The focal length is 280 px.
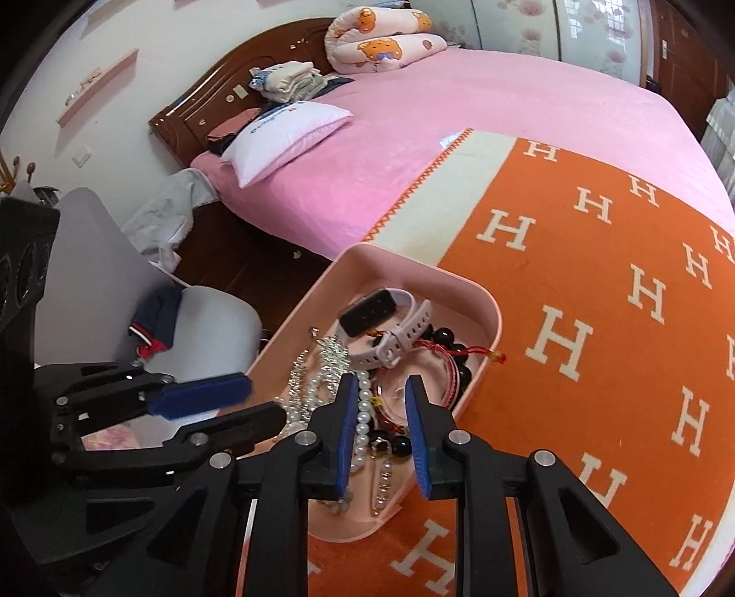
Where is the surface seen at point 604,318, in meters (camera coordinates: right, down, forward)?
(0.173, 0.002, 0.167)

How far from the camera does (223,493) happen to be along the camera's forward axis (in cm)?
5.3

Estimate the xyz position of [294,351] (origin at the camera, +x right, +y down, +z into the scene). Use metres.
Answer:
(-0.065, 0.026, 0.204)

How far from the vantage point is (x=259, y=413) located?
10.8cm

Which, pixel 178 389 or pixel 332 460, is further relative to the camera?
pixel 178 389

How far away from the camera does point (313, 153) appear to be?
0.688m

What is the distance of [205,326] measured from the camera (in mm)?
553

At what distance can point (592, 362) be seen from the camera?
157 millimetres

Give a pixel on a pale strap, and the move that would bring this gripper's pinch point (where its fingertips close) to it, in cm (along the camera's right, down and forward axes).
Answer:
(399, 342), offset (1.1, -2.1, 4.2)

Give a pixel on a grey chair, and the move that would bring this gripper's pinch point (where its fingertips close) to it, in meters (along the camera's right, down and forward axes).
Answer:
(138, 303), offset (-0.673, -0.072, 0.439)

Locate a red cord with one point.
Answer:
(478, 352)

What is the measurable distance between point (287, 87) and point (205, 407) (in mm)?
1490

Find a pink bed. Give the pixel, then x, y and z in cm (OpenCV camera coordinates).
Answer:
[414,120], at (9.5, -55.0, 64.7)

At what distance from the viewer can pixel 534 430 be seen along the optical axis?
0.151 meters

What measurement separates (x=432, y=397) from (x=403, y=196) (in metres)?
0.212

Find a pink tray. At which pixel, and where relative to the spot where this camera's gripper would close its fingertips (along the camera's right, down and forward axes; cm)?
(478, 294), offset (5.9, -5.0, 3.5)

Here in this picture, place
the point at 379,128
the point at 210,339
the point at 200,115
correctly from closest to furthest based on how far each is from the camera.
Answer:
the point at 210,339 < the point at 379,128 < the point at 200,115

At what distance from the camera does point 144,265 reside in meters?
0.538

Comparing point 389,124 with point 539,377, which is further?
point 389,124

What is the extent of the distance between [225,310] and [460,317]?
537mm

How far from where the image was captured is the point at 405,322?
173mm

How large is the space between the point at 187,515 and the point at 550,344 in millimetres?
216
